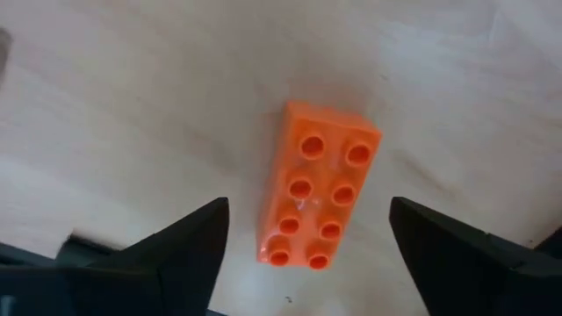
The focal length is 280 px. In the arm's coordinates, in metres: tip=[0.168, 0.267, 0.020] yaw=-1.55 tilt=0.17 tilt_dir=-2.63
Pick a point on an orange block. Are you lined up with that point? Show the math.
Orange block: pixel (318, 186)
Going straight down, the gripper lands at: (310, 206)
Gap right in the image ≈ 0.001 m
Gap up in the image ≈ 0.013 m
Image right, in the arm's axes = (cos(yaw), sin(yaw)) = (cos(-1.55), sin(-1.55)) = (0.021, -1.000)
Image up, in the arm's axes = (-sin(yaw), cos(yaw)) = (1.000, 0.021)
Move = gap right * image right + gap up * image up = 0.001 * (0.021, -1.000) + 0.013 * (1.000, 0.021) = (0.013, -0.001) m
Target = tip + move = (0.168, 0.267) + (0.013, -0.001) = (0.181, 0.266) m
Distance to move = sqrt(0.013^2 + (-0.001)^2) = 0.013 m
Lined up (within 0.02 m)? 0.013 < 0.02, so yes
